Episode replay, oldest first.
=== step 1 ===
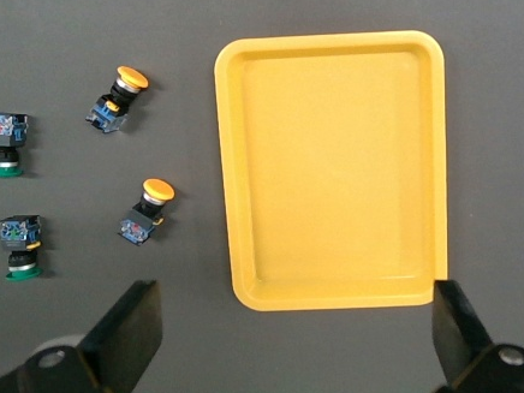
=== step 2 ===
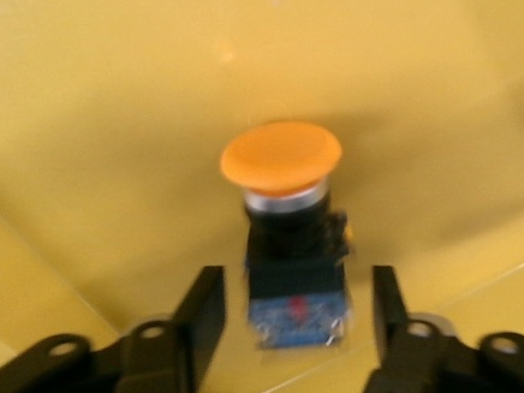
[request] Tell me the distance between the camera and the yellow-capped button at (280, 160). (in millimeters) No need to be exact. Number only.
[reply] 146
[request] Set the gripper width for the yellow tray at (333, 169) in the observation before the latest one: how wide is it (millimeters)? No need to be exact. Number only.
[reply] 267
